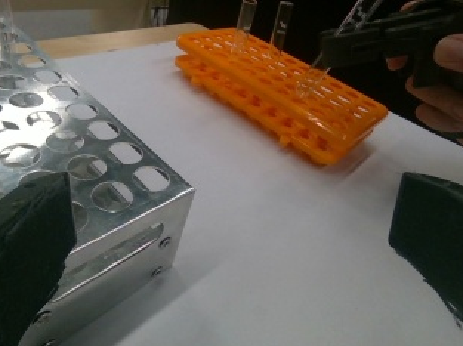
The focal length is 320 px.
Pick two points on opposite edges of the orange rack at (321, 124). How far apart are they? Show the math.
Real size ≈ 24.0 cm
Edge pixels: (176, 42), (360, 139)
Apparent size = √((360 − 176)² + (139 − 42)²) = 208 px
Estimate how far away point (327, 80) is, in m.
0.389
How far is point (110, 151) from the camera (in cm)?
17.4
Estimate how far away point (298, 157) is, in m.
0.339
